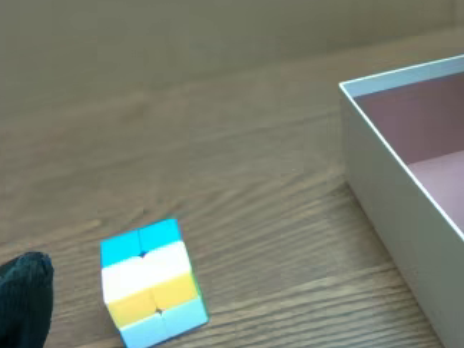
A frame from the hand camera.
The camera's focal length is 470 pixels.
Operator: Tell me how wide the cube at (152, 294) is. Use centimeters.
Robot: 4.8 centimeters, roughly.
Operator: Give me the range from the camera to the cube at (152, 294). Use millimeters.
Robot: I'd say 260 millimeters.
